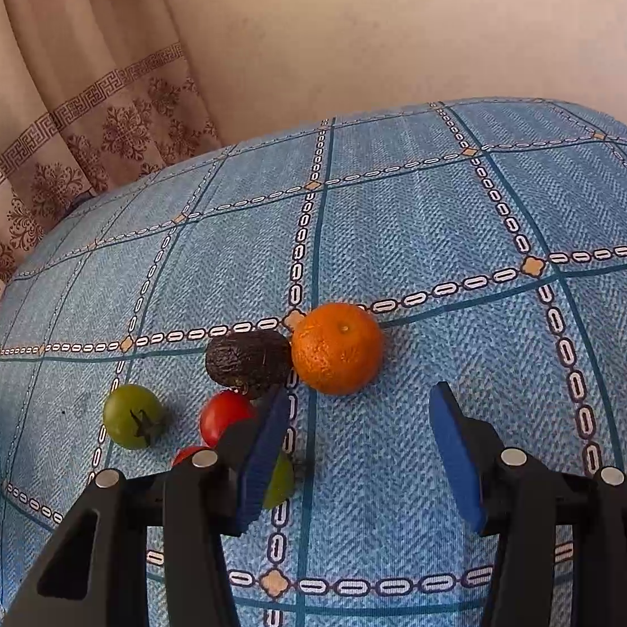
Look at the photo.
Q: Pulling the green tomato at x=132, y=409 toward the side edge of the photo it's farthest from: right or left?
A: right
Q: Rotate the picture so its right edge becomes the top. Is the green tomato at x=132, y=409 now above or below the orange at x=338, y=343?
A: below
